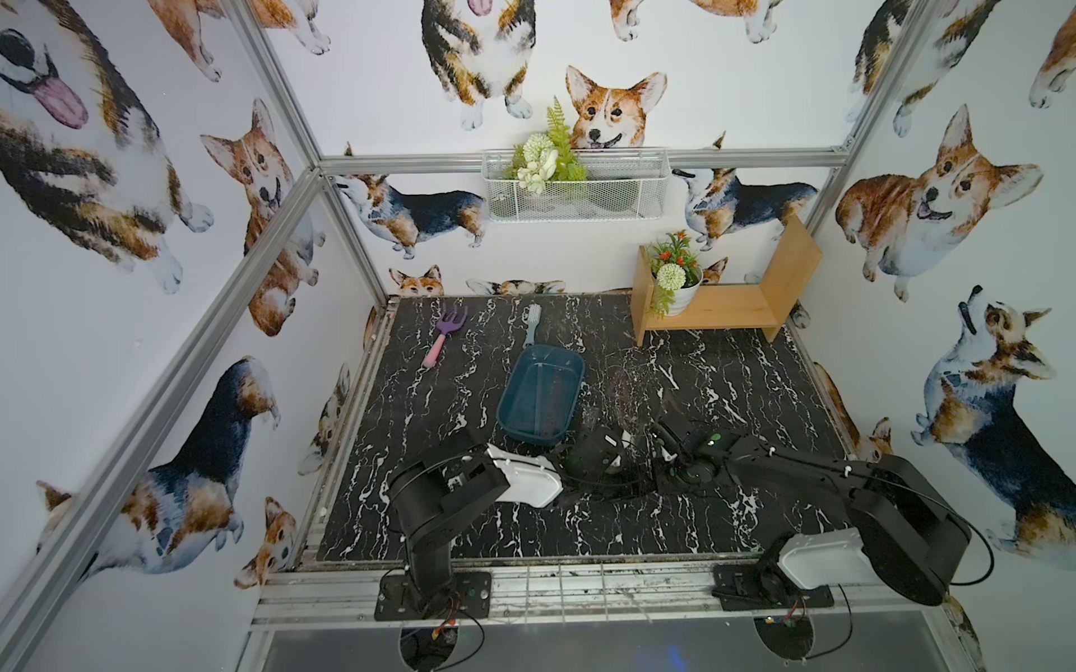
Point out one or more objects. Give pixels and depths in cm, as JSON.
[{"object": "teal plastic storage box", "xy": [541, 390], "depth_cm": 102.9}, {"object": "potted flower white pot", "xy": [676, 270], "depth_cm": 96.1}, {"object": "wooden corner shelf", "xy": [794, 258], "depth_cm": 95.8}, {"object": "purple pink toy fork", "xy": [446, 325], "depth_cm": 117.5}]
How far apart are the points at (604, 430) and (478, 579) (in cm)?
36.3
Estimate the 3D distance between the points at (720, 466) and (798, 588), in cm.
22.7
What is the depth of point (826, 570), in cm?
57.4
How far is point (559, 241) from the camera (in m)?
1.125
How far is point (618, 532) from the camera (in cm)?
82.3
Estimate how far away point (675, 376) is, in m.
1.062
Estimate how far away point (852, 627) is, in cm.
71.7
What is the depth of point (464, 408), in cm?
100.7
